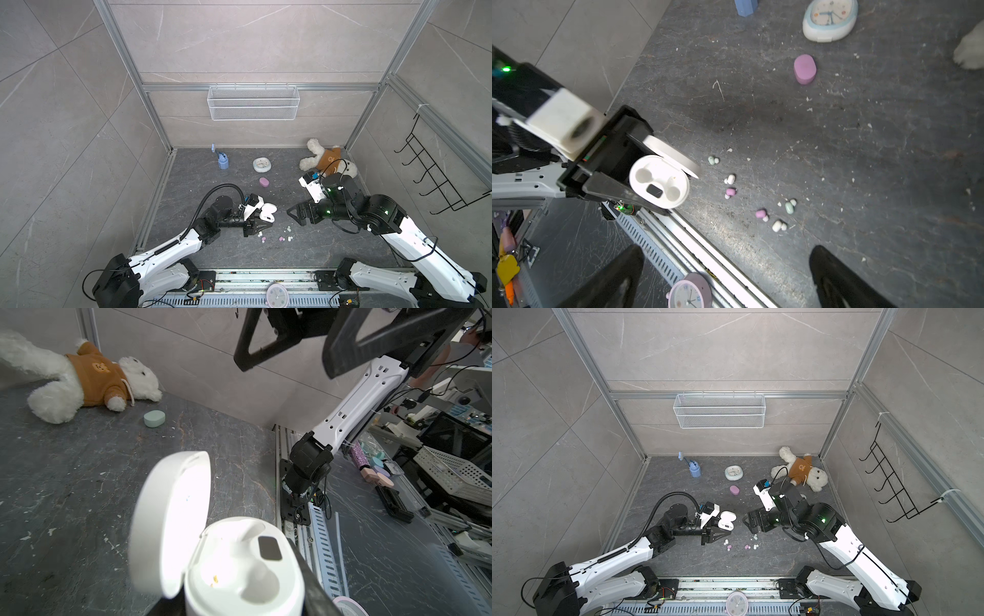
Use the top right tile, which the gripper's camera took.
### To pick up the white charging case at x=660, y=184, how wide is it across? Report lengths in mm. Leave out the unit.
59

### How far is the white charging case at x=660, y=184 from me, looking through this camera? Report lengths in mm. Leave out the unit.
172

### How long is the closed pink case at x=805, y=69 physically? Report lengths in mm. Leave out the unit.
64

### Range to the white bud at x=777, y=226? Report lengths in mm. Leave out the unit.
340

